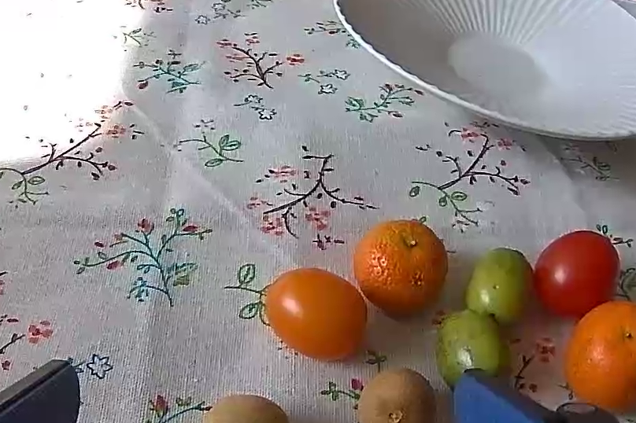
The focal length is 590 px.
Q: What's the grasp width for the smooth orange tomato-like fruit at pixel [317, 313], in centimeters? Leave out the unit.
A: 3.5
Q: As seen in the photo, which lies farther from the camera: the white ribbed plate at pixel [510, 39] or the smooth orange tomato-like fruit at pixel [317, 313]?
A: white ribbed plate
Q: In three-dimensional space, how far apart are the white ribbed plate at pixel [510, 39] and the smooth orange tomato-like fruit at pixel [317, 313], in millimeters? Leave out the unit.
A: 254
